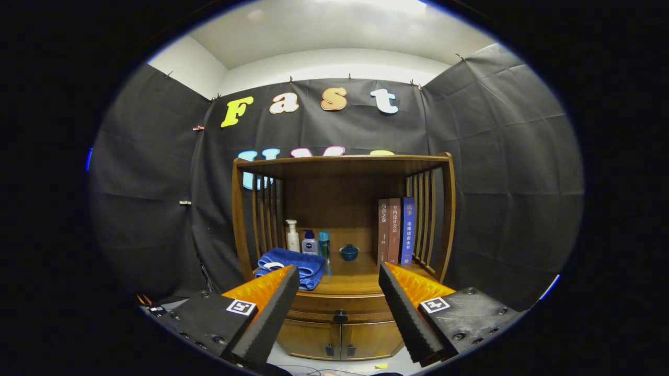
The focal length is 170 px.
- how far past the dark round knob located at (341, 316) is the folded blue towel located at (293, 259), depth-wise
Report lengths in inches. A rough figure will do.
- 5 inches behind.
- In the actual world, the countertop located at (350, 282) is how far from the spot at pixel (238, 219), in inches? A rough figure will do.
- Best guess: 15 inches.
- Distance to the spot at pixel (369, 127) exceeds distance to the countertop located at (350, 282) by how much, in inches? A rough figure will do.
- Roughly 34 inches.
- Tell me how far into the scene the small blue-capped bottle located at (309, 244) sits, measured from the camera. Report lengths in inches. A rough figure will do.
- I'd estimate 25 inches.
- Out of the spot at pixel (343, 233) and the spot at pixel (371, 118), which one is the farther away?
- The spot at pixel (371, 118) is further.
